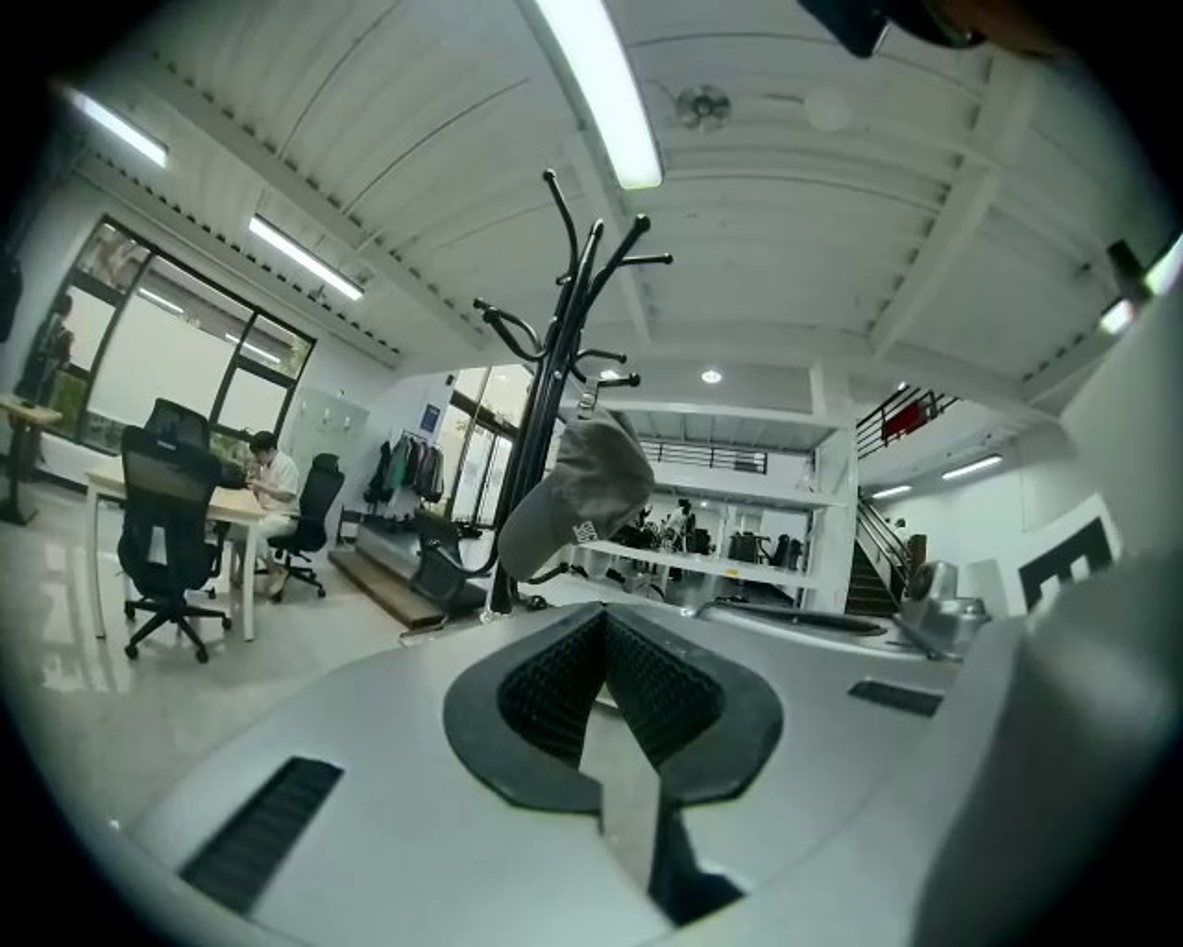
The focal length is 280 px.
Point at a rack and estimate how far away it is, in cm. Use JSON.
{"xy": [557, 354], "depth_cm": 39.0}
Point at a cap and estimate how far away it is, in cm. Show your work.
Pixel: (597, 485)
Opposite edges: (542, 479), (618, 528)
Size in pixels = √((618 - 542)² + (528 - 479)²) = 90 px
True size ≈ 11.4 cm
Distance from the camera = focal length × true size / size in pixels = 280 × 11.4 / 90 = 35.5 cm
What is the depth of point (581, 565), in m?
2.150
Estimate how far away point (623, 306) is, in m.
2.026
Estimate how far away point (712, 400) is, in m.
2.467
